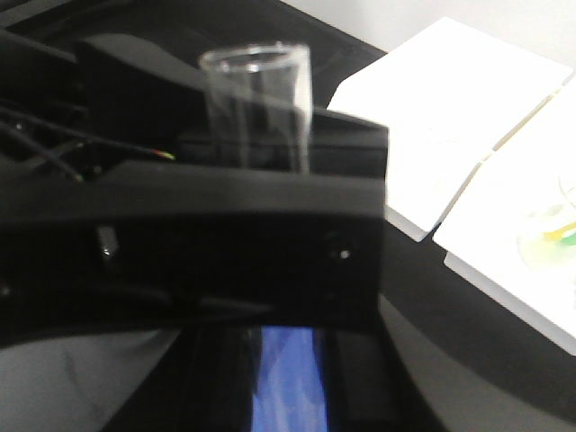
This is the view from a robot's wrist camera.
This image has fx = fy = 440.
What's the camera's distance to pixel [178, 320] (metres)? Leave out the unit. 0.076
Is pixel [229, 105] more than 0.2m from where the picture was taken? no
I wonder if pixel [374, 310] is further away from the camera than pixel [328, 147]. no
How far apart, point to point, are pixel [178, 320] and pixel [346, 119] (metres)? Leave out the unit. 0.063
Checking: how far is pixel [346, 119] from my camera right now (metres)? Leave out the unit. 0.111
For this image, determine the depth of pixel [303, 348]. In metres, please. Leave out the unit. 0.101
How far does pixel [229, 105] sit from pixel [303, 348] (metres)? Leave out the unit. 0.057
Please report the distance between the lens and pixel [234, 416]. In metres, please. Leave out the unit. 0.080
